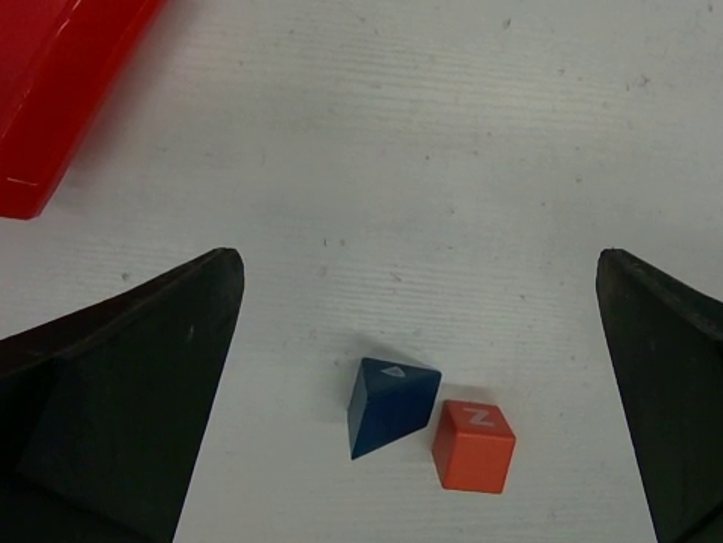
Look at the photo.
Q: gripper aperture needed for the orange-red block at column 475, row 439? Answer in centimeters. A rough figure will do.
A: Close to 4 cm.
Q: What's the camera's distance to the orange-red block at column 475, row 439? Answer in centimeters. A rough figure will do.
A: That's 27 cm.
